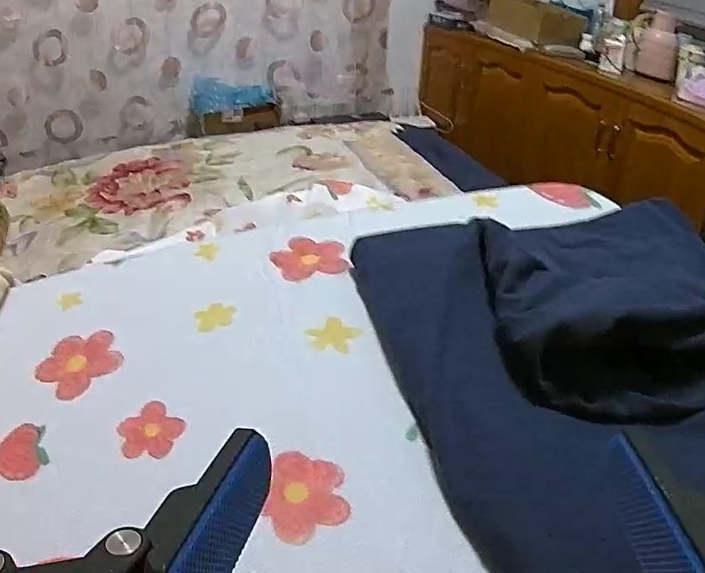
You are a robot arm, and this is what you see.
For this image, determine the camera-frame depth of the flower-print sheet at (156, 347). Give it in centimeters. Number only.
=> 27.3
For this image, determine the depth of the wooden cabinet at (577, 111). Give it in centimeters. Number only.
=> 141.8
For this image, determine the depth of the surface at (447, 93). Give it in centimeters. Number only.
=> 203.2
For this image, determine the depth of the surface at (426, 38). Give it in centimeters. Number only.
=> 205.5
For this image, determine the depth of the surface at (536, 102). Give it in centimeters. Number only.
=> 157.1
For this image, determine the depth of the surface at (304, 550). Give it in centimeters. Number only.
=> 17.9
